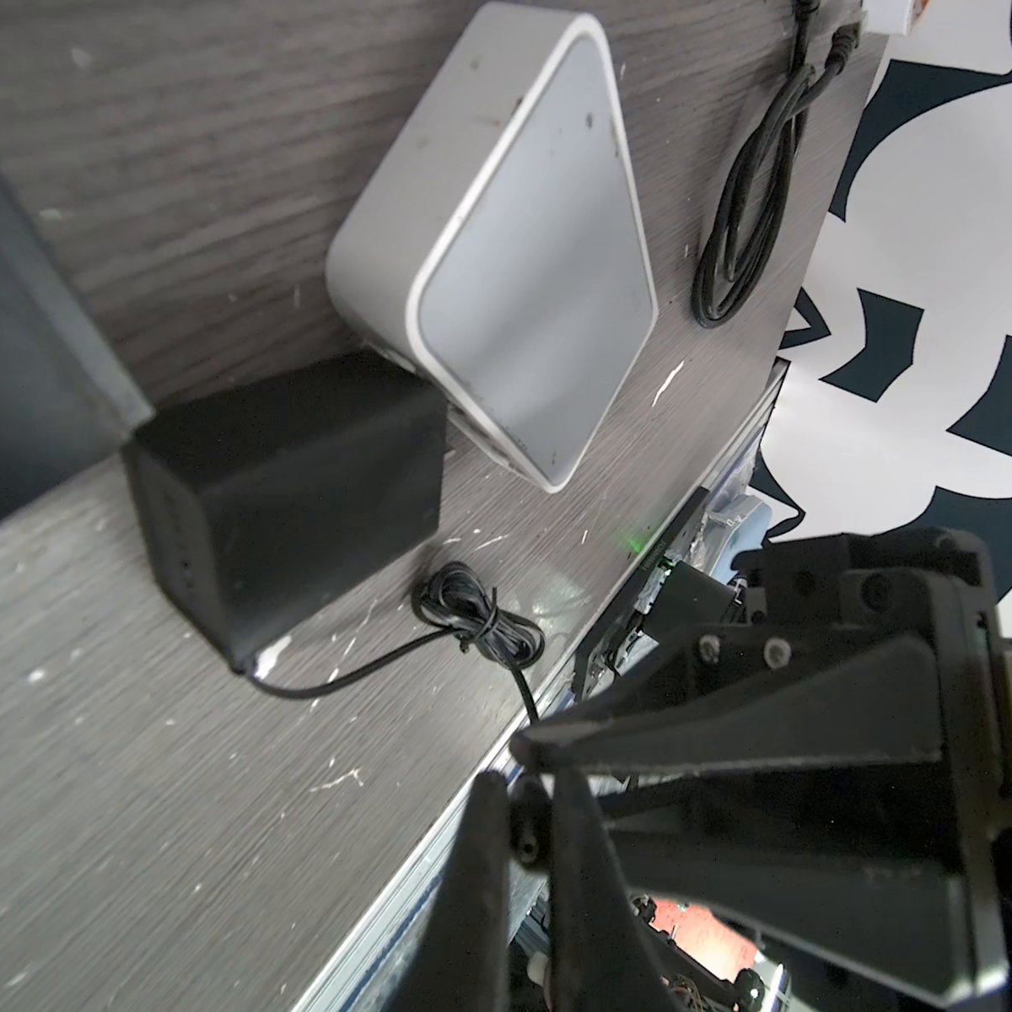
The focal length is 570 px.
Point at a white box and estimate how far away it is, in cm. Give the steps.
Location: (490, 261)
Edge pixels: (436, 382), (617, 95)
Apparent span = √((617 − 436)² + (382 − 95)²) = 339 px
Actual span ≈ 6.9 cm
Depth = focal length × actual span / apparent span = 570 × 6.9 / 339 = 11.6 cm
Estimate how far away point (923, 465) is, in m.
0.579
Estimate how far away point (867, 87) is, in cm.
39.7
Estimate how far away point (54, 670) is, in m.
0.095
